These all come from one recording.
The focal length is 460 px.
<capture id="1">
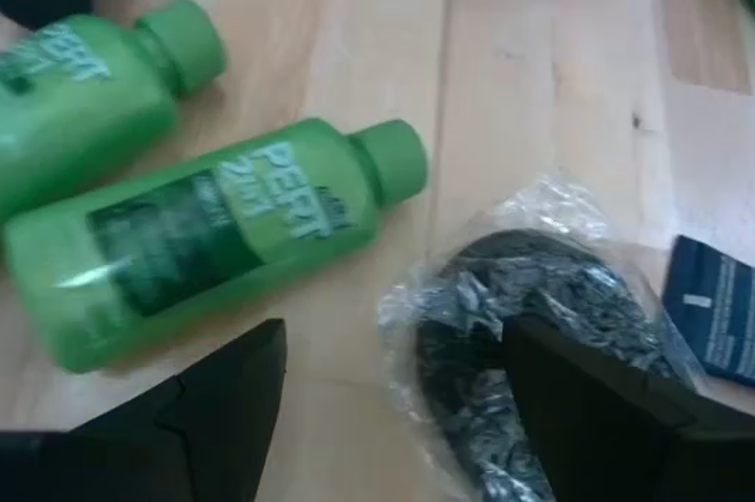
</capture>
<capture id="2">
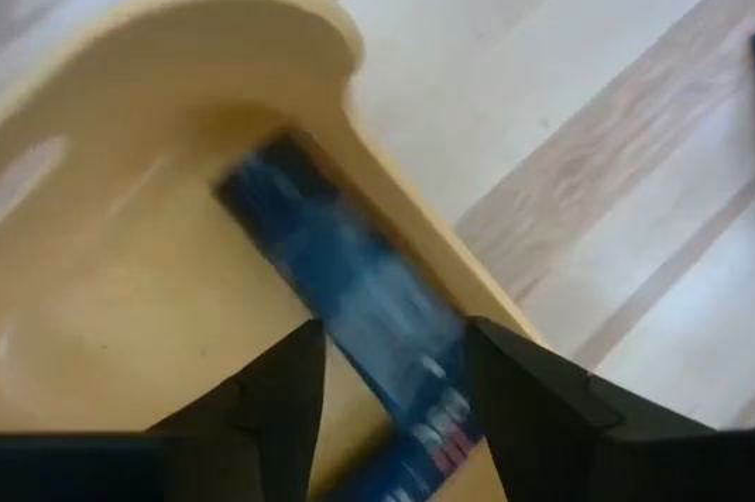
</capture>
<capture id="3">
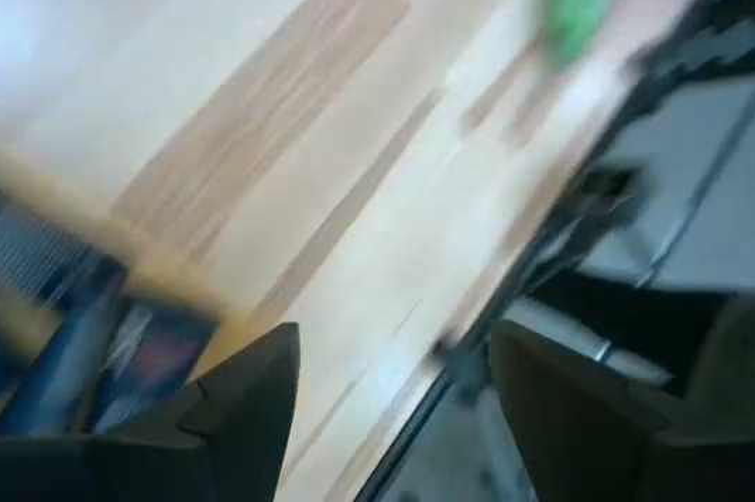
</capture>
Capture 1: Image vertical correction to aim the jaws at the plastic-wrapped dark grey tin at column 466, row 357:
down
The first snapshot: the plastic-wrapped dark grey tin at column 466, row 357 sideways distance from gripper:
right 1.9 centimeters
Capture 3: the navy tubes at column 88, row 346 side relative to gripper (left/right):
left
